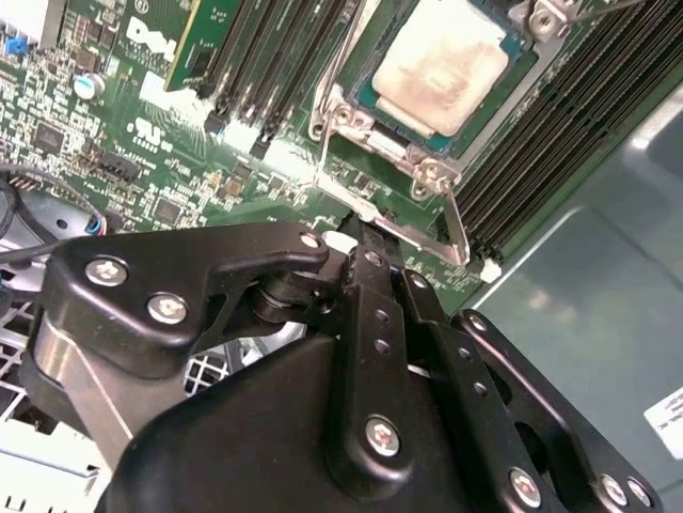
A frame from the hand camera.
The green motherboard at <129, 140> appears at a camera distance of 7 inches.
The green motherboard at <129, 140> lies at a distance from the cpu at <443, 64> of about 5 inches.
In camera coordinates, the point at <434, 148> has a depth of 7 inches.
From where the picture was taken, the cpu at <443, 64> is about 6 inches away.
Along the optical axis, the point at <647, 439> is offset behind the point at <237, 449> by 3 inches.
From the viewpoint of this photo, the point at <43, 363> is 3 inches away.
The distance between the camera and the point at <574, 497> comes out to 3 inches.
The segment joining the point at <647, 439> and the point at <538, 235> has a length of 4 inches.
